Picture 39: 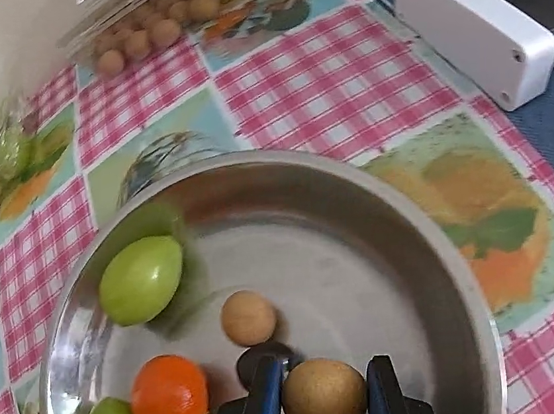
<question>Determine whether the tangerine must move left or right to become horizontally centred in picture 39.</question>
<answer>right</answer>
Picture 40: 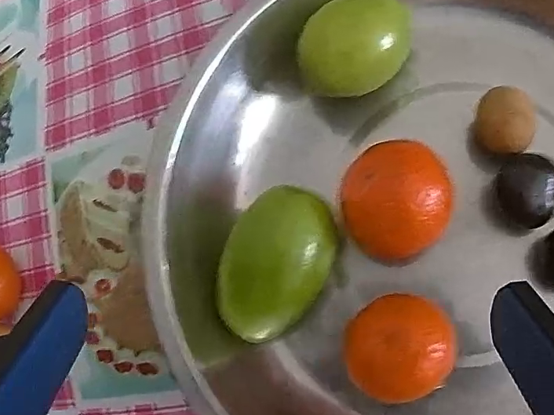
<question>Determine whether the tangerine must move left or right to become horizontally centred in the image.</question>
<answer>left</answer>
